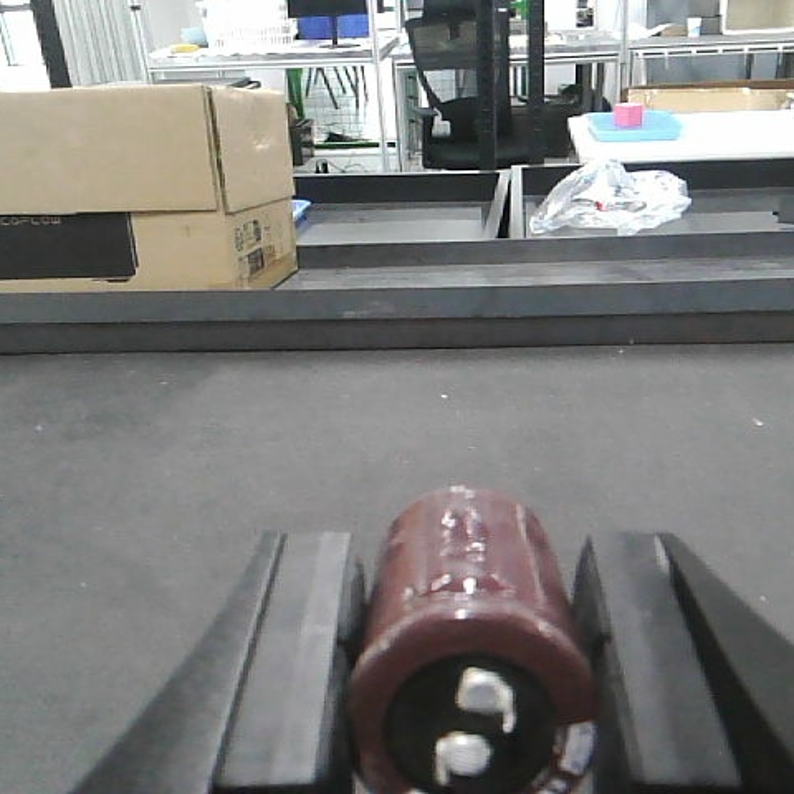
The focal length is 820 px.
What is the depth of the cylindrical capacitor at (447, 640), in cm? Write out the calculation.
Actual span ≈ 2.5 cm
Edge pixels: (363, 640), (579, 640)
Apparent span = 579 − 363 = 216 px
Distance = focal length × actual span / apparent span = 820 × 2.5 / 216 = 9.5 cm
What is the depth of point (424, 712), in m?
0.091
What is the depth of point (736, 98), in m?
2.704
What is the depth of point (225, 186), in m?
0.879
